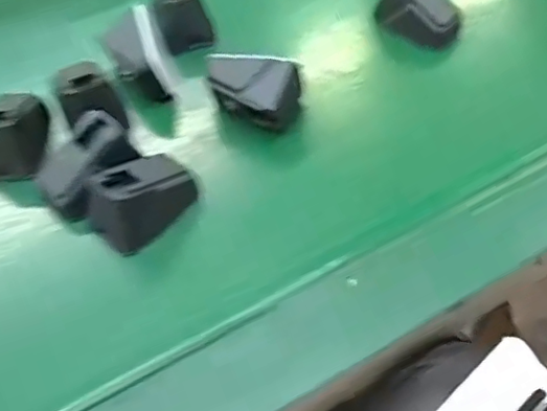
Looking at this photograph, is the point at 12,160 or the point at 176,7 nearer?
the point at 12,160

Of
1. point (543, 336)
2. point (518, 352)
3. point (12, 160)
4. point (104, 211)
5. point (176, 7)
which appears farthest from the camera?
point (543, 336)

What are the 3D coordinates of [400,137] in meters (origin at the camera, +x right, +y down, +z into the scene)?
(0.270, -0.145, 1.325)

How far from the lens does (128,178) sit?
1.259ft

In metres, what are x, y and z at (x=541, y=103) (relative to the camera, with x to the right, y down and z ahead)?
(0.516, -0.198, 1.189)

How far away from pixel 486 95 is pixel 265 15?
0.48 m

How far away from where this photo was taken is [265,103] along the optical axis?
0.43 m

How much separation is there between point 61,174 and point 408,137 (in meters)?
1.02

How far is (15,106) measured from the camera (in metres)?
0.44

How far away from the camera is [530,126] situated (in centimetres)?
121.4

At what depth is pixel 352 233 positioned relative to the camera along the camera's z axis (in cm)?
123.2

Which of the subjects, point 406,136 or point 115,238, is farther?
point 406,136

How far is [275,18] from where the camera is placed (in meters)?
1.29

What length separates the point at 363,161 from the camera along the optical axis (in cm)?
134.7

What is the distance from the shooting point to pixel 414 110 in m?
1.31

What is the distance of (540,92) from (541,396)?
100.1cm

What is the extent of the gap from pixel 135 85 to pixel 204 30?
80 mm

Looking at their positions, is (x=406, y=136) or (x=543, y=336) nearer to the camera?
(x=543, y=336)

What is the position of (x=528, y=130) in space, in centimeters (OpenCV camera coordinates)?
(50.4, -14.9, 121.8)

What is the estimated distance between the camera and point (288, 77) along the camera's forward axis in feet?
1.43

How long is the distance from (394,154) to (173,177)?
3.212 ft

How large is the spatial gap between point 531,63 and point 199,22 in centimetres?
87.3

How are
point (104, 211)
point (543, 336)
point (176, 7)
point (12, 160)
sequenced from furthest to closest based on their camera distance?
1. point (543, 336)
2. point (176, 7)
3. point (12, 160)
4. point (104, 211)
